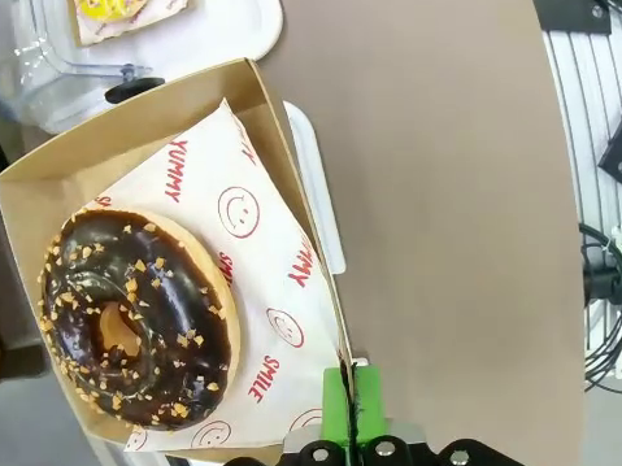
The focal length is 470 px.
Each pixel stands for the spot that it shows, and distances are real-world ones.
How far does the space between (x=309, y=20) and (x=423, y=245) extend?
0.820ft

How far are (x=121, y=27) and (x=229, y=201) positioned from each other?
37.3 cm

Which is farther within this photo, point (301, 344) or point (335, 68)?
point (335, 68)

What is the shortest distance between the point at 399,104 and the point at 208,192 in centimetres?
31.8

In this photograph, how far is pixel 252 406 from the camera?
0.17m

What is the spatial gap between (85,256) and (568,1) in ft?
2.01

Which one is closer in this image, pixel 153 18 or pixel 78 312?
pixel 78 312

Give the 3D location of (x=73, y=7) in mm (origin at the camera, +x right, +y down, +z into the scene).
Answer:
(-254, -247, 423)

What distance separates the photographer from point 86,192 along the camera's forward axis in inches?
7.91

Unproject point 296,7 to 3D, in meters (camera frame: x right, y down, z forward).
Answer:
(-0.014, -0.220, 0.422)

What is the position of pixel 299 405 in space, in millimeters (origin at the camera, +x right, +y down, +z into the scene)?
(-4, 62, 161)

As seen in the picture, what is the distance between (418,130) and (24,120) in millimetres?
441

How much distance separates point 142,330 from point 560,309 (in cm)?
45.3

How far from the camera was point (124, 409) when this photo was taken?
0.17 meters

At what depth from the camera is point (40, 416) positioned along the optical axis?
1.83 meters

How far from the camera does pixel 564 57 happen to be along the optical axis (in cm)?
52.4

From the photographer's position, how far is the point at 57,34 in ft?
1.48

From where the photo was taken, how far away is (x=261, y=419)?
0.17 metres

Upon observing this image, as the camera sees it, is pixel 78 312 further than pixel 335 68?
No

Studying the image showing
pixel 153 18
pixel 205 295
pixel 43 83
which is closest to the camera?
pixel 205 295

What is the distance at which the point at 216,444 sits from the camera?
0.17 meters

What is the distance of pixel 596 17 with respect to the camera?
0.49m

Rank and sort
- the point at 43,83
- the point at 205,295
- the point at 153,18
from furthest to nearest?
1. the point at 43,83
2. the point at 153,18
3. the point at 205,295
